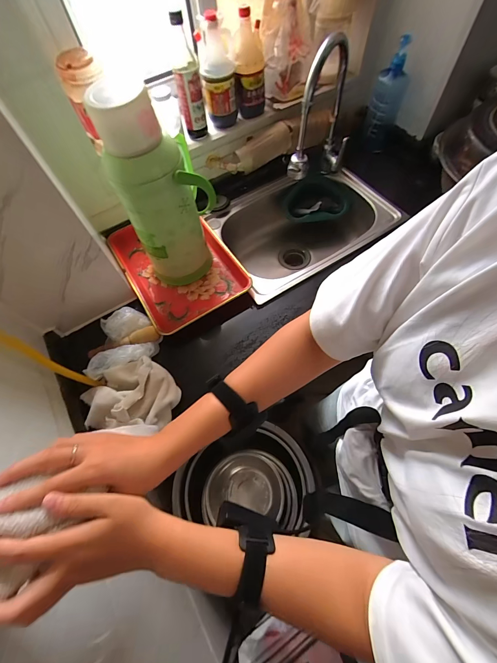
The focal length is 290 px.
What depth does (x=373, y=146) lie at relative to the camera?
3.149ft

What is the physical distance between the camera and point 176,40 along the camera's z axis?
0.700 m

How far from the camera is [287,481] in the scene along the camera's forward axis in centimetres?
75.8

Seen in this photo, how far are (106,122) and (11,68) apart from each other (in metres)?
0.261

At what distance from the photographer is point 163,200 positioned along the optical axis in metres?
0.562

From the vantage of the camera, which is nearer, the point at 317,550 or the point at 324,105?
the point at 317,550

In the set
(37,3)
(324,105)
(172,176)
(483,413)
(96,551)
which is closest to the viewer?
(483,413)

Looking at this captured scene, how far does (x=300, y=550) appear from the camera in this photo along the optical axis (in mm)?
294

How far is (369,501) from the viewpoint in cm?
38.9

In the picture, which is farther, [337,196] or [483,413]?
[337,196]

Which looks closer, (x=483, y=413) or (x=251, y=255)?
(x=483, y=413)

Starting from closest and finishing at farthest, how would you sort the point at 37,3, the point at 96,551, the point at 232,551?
1. the point at 96,551
2. the point at 232,551
3. the point at 37,3

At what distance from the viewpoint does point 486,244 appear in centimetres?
19.5

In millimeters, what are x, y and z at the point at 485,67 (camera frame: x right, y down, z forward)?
(654, -730, 810)

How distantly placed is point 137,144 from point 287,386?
1.543 feet

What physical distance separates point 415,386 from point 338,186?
0.892 m

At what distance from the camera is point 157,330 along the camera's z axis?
0.673 m

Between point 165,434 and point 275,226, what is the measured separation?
837 millimetres

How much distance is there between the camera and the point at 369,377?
476mm

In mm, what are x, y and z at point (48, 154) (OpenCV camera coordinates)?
(-449, -398, 659)

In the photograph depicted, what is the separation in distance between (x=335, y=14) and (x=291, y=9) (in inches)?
6.42

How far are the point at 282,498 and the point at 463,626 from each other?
60.1cm

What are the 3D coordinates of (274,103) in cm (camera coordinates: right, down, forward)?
(7.7, -67.5, 86.7)
